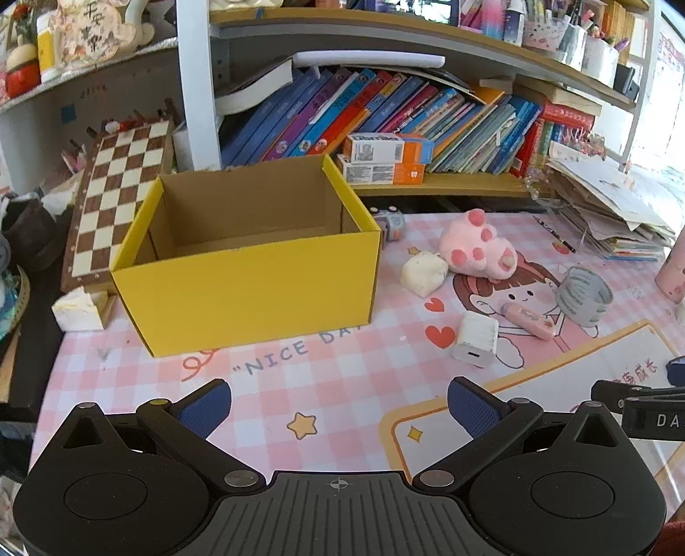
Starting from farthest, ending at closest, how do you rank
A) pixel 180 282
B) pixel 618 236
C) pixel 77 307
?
pixel 618 236 → pixel 77 307 → pixel 180 282

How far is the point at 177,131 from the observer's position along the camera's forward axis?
457mm

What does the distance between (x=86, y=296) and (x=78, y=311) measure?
0.95 inches

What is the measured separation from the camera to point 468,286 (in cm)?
41.9

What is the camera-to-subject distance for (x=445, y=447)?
0.827 ft

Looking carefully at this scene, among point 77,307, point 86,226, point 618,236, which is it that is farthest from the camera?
point 618,236

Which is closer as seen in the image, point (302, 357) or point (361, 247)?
point (361, 247)

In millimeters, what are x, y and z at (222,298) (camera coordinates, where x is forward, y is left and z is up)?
(283, 107, -17)

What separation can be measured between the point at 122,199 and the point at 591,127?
102.4 cm

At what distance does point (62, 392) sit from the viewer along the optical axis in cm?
25.4

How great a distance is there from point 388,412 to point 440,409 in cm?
5.0

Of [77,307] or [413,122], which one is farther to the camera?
[413,122]

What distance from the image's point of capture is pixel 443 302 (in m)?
0.39

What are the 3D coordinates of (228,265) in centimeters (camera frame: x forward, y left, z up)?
(26.3, 9.3, 1.1)

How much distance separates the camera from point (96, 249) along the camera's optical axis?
348mm

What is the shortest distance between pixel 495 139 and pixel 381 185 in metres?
0.29

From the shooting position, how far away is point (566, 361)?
1.065 feet

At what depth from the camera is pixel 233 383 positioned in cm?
29.3

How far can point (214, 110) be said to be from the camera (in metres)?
0.39

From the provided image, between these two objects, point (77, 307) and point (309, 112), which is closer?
point (77, 307)

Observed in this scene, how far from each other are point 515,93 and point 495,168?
22.8 cm

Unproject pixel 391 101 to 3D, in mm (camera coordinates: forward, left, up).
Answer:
(519, -85, 308)

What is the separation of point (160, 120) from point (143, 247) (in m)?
0.27
